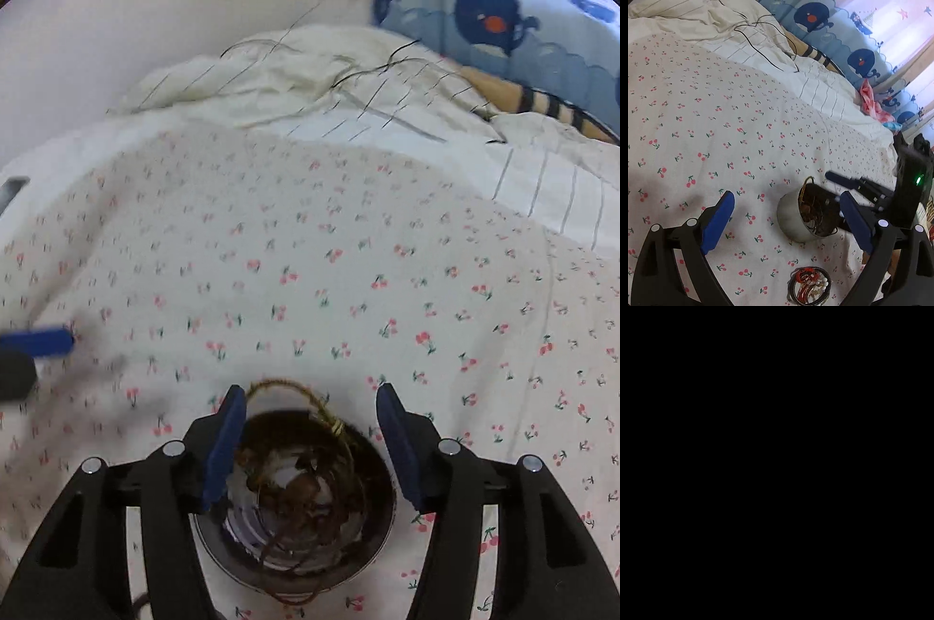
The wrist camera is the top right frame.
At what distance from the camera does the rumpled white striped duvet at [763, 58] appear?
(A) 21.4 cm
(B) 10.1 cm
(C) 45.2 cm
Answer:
(C)
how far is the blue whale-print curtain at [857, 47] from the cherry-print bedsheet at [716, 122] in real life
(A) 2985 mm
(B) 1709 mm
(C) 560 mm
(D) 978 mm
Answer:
(D)
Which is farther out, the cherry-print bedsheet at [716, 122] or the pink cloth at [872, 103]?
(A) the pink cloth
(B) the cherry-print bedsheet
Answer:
(A)
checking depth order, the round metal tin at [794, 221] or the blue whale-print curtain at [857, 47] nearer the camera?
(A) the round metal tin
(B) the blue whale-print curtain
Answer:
(A)
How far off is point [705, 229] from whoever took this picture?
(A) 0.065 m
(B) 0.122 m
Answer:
(A)
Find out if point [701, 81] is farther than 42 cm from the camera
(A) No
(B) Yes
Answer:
(A)
